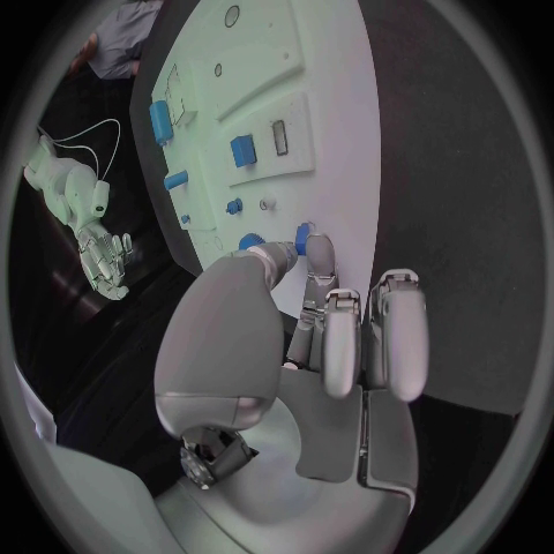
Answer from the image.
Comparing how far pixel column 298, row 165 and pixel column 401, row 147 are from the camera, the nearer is pixel column 401, row 147.
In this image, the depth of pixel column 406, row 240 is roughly 101 millimeters.
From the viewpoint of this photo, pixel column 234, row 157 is 128 millimeters away.
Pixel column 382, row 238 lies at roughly 113 millimeters from the camera.
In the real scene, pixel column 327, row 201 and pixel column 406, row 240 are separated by 73 millimeters, point to point.
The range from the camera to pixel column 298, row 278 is 196 millimeters.
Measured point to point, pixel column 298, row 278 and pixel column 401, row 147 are 154 millimeters apart.
